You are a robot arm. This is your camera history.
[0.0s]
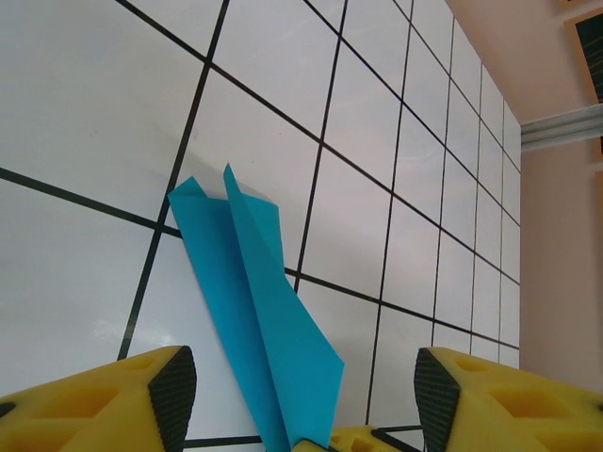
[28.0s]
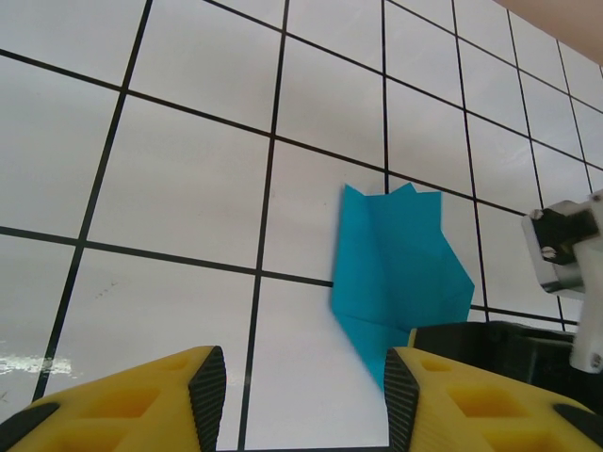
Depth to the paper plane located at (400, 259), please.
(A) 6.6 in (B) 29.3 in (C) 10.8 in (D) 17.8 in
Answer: (C)
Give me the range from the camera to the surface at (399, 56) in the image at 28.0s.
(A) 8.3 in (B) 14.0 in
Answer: (B)
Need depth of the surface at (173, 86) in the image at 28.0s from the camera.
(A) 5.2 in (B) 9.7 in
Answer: (B)
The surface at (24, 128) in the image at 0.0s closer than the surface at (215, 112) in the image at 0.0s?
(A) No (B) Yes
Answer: (B)
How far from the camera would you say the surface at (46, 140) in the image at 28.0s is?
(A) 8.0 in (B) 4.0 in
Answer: (A)
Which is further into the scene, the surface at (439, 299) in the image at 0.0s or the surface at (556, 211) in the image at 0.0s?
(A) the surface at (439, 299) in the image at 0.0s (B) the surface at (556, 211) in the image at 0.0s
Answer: (B)
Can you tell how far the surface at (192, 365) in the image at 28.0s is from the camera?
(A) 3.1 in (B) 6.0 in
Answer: (A)
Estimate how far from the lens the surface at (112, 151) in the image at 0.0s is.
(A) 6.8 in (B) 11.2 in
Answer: (A)
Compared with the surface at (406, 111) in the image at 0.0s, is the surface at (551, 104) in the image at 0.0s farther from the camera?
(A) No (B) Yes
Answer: (B)
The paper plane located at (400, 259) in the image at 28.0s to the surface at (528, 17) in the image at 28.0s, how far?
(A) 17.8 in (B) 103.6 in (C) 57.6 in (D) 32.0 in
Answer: (A)
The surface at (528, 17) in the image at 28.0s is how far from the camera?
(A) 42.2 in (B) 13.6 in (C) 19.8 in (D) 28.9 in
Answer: (C)
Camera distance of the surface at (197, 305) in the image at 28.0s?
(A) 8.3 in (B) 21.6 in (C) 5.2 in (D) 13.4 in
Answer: (A)
